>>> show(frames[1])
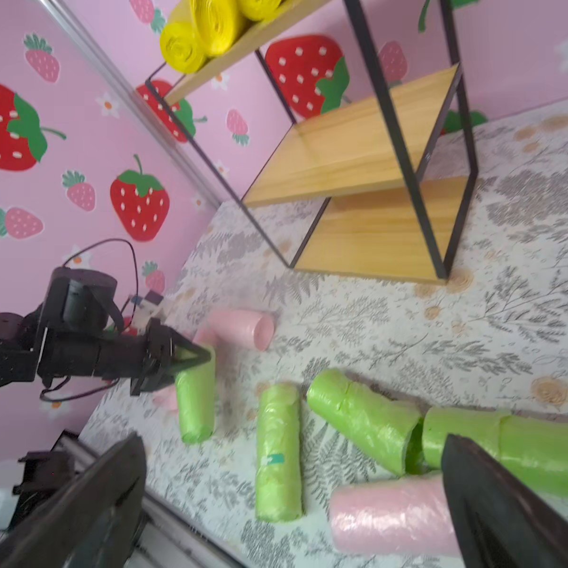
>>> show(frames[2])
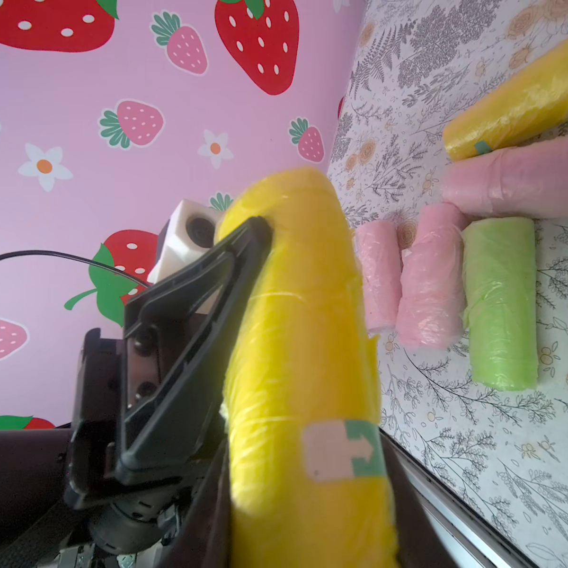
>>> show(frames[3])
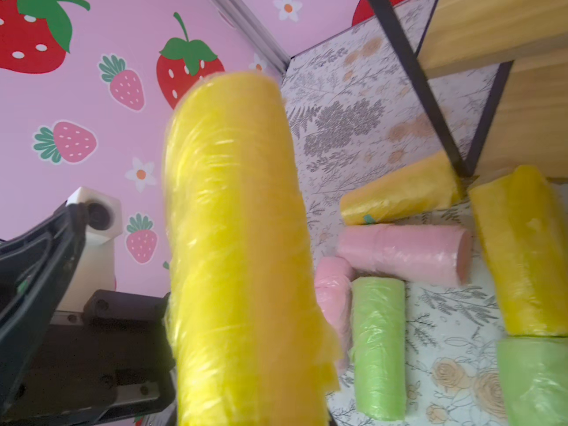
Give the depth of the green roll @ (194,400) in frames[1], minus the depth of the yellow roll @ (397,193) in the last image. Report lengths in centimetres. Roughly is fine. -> 9
